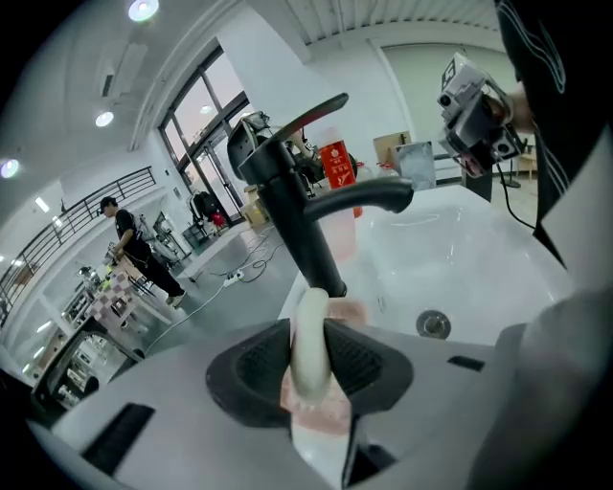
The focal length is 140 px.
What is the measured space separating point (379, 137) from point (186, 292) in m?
3.692

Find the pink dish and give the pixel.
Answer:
[325,413]

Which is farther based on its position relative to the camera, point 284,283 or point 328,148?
point 284,283

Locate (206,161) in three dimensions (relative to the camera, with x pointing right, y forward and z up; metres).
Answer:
(-2.738, 3.189, 2.336)

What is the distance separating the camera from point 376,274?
0.621ft

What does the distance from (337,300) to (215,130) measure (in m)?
4.430

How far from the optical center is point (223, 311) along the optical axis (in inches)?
40.16

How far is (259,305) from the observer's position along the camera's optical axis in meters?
0.940

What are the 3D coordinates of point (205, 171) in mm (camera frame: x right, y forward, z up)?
(-2882, 3401, 2132)

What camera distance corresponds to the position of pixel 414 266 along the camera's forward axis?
0.176m

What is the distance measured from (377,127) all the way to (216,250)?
11.838 feet

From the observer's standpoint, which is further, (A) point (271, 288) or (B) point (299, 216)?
(A) point (271, 288)

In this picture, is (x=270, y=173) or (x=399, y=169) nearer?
(x=270, y=173)

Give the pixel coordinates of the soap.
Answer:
(312, 304)

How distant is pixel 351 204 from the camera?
104mm

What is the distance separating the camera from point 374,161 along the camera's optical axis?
2.075 metres

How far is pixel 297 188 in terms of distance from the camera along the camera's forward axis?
11.1cm

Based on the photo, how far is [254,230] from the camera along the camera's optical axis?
2.655 m

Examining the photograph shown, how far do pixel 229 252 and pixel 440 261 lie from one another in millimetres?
2474
